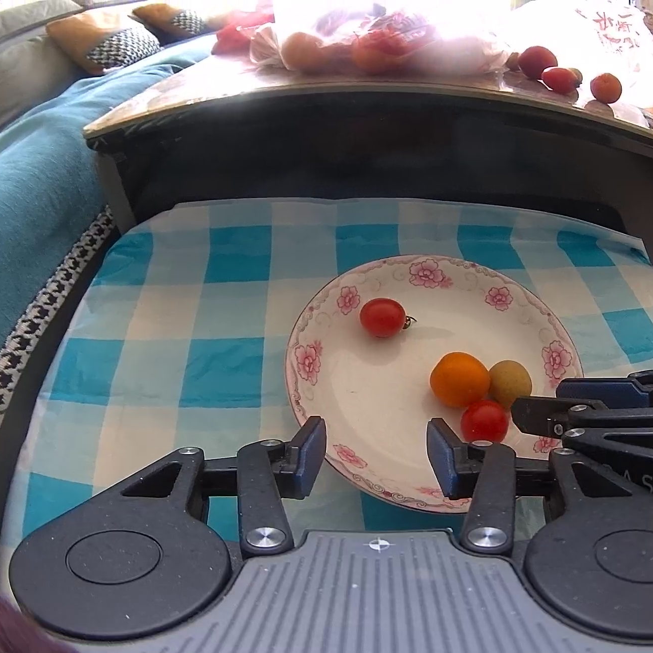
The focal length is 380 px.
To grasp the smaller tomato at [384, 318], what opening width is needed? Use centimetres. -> 2.7 centimeters
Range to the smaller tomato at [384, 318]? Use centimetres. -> 23.8 centimeters
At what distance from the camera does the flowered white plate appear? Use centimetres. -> 22.9 centimeters
